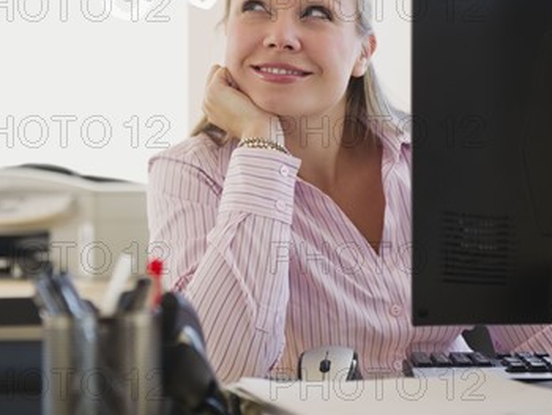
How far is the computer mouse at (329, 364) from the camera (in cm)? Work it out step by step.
Opposite edges: (298, 365), (358, 364)
Real size across the view ≈ 6.3 cm
Size in pixels = sqrt((358 - 298)^2 + (365 - 364)^2) = 60 px
Focal length ≈ 1250 px
Distance from the camera = focal length * real size / size in pixels = 1250 * 6.3 / 60 = 131.2 cm
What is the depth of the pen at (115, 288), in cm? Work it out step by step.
Opposite edges: (130, 255), (105, 315)
Real size across the view ≈ 4.8 cm
Size in pixels = sqrt((130 - 105)^2 + (315 - 255)^2) = 65 px
Distance from the camera = focal length * real size / size in pixels = 1250 * 4.8 / 65 = 92.3 cm
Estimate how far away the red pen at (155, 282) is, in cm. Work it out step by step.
Opposite edges: (155, 258), (155, 306)
Real size across the view ≈ 3.9 cm
Size in pixels = 306 - 258 = 48 px
Distance from the camera = focal length * real size / size in pixels = 1250 * 3.9 / 48 = 101.6 cm
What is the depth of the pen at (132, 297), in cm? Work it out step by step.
Opposite edges: (142, 276), (129, 313)
Real size across the view ≈ 2.8 cm
Size in pixels = sqrt((142 - 129)^2 + (313 - 276)^2) = 39 px
Distance from the camera = focal length * real size / size in pixels = 1250 * 2.8 / 39 = 89.7 cm
